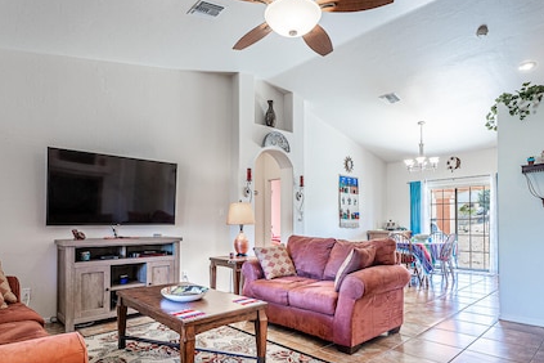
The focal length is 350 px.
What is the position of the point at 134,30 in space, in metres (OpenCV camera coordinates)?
(-1.33, -1.44, 3.63)

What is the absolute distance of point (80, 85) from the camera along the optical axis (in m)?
4.13

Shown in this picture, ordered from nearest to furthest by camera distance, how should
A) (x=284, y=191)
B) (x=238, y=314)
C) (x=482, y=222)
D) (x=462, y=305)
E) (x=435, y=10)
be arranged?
(x=238, y=314) → (x=435, y=10) → (x=462, y=305) → (x=284, y=191) → (x=482, y=222)

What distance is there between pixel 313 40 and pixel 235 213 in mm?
2309

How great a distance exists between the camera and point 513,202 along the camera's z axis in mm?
3744

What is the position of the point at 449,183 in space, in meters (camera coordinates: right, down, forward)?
(3.93, 0.07, 7.66)

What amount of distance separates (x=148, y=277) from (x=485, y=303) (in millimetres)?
4313

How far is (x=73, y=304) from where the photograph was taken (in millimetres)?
3433

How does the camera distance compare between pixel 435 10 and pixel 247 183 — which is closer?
pixel 435 10

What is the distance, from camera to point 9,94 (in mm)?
3700

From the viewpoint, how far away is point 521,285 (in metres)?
3.61

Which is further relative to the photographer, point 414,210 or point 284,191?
point 414,210

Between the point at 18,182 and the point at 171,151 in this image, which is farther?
the point at 171,151

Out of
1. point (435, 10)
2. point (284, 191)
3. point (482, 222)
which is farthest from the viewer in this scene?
point (482, 222)

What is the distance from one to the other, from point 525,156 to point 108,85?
474 cm

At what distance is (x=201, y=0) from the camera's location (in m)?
3.26

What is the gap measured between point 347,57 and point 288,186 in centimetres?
216

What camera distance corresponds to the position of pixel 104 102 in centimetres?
429

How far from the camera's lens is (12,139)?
3675 millimetres

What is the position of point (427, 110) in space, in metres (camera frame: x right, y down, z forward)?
(2.51, -1.12, 5.71)

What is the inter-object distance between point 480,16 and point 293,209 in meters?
3.45

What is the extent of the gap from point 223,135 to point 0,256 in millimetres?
3001

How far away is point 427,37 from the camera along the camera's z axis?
4.03 m
